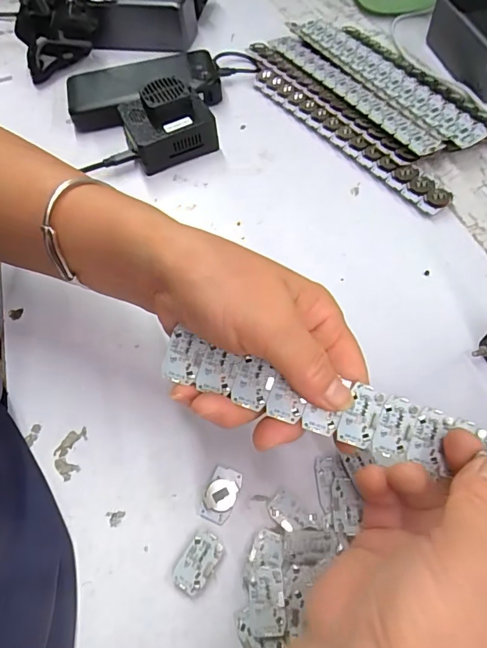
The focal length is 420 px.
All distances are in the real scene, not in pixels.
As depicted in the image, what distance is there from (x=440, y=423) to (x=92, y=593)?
0.206m

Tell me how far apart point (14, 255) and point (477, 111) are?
0.431m

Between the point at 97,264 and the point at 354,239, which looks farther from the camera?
the point at 354,239

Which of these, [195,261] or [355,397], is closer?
[195,261]

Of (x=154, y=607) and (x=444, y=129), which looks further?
(x=444, y=129)

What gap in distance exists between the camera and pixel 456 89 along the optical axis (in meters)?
0.426

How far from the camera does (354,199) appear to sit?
1.203ft

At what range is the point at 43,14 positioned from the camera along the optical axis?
462mm

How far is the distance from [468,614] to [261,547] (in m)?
0.115

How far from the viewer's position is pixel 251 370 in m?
0.203

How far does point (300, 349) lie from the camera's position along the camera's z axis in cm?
17.7

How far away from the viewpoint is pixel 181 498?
0.816 feet

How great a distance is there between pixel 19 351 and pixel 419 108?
0.411 metres

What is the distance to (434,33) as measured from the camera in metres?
0.492

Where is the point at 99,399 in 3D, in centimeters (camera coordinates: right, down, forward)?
(-9.8, 5.2, 28.5)

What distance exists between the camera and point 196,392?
0.659 feet

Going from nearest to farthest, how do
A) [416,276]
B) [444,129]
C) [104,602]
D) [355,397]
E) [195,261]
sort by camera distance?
1. [195,261]
2. [355,397]
3. [104,602]
4. [416,276]
5. [444,129]

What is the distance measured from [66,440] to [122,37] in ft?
1.567

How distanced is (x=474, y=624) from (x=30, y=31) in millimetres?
607

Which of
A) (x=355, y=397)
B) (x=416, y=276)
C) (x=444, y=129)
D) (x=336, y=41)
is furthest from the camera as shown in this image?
(x=336, y=41)

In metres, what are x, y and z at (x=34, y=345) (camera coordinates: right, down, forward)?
(-0.156, 0.016, 0.311)

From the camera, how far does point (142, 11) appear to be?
1.568ft

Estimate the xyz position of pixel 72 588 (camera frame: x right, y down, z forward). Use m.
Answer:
(-0.095, 0.147, 0.231)
